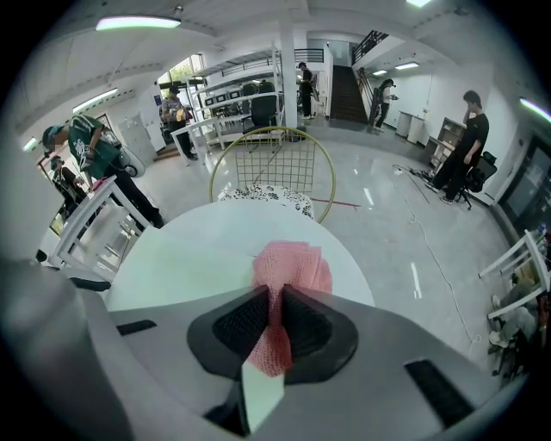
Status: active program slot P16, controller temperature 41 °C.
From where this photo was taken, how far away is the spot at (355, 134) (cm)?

235.2 cm

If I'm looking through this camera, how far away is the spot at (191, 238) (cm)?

24.5 cm

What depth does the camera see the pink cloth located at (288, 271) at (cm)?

11.2 cm

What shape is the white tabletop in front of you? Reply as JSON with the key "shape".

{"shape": "round"}

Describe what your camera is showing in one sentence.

A gripper holds a pink cloth over a white table in a bright indoor space, with several people standing around in the background and a staircase at the back.

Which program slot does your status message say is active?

Slot P16

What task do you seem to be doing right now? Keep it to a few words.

Handling a cloth over a table

